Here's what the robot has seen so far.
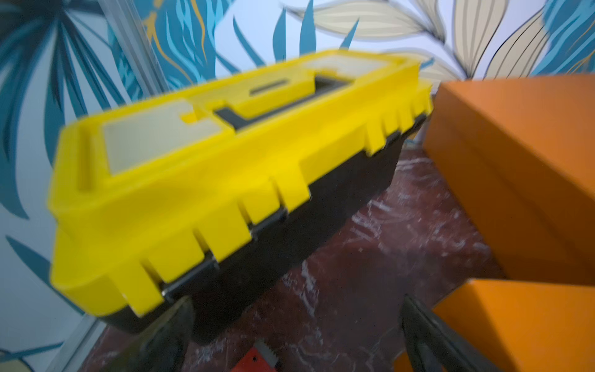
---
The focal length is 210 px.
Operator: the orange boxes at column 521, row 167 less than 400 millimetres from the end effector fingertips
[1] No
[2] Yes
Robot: 2
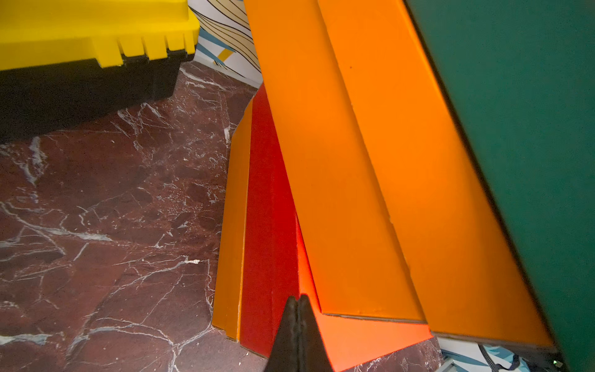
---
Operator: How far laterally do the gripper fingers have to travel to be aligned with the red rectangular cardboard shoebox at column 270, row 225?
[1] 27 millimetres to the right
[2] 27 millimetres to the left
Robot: 2
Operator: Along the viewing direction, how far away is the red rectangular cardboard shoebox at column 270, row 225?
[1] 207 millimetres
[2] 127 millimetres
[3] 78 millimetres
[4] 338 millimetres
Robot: 1
